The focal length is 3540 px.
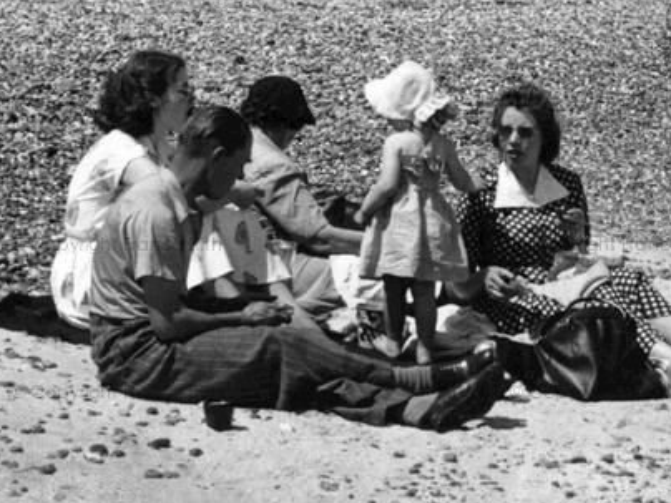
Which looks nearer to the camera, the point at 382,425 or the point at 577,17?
the point at 382,425

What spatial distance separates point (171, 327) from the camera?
1366cm

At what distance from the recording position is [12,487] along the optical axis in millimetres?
11856

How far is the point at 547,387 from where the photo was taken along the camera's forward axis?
48.8 ft

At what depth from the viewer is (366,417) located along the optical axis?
44.9ft

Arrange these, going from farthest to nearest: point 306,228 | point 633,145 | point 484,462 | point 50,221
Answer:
point 633,145 > point 50,221 > point 306,228 > point 484,462

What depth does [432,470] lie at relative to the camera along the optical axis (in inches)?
504

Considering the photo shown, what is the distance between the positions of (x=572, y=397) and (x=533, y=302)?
799 millimetres

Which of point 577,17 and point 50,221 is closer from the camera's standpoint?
point 50,221

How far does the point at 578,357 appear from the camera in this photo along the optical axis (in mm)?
14681

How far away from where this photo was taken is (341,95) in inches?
997

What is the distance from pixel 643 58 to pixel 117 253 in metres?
16.1

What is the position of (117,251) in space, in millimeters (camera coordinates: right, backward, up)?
(-845, -13707, 0)

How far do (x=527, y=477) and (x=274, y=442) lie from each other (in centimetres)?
97

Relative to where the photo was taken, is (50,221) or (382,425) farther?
(50,221)

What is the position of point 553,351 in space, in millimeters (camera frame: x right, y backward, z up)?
(915, -14811, -418)

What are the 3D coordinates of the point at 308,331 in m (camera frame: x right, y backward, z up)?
(-0.11, -13.90, -0.31)

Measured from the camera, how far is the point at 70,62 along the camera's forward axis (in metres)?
25.2

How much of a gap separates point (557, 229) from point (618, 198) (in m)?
7.27

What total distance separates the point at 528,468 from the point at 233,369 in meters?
1.39

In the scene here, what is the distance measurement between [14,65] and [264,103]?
30.3ft

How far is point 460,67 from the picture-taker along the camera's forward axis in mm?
27280

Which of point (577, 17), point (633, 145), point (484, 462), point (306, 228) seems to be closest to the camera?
point (484, 462)
